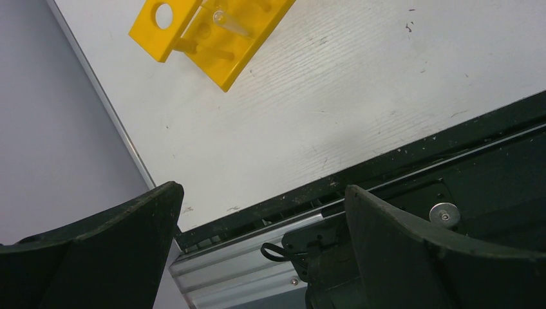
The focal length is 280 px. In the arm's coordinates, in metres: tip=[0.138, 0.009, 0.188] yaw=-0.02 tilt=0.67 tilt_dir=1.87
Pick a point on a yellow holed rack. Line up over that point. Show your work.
Yellow holed rack: at (232, 25)
Spot straight below the gripper: (308, 134)
Gap right in the image ≈ -0.062 m
Gap up in the image ≈ 0.107 m
Image right, in the arm's axes = (cos(yaw), sin(yaw)) = (cos(-0.02), sin(-0.02)) = (1.000, -0.020)
Image up, in the arm's axes = (-sin(yaw), cos(yaw)) = (0.020, 1.000)
Move = gap right × image right + gap up × image up = -0.062 × (1.000, -0.020) + 0.107 × (0.020, 1.000) = (-0.060, 0.108) m
Target = tip + move = (0.138, 0.009) + (-0.060, 0.108) = (0.078, 0.117) m
Distance to move = √((-0.060)² + 0.108²) = 0.124 m
Lined up before the move (within 0.02 m)? 0.124 ≥ 0.02, so no
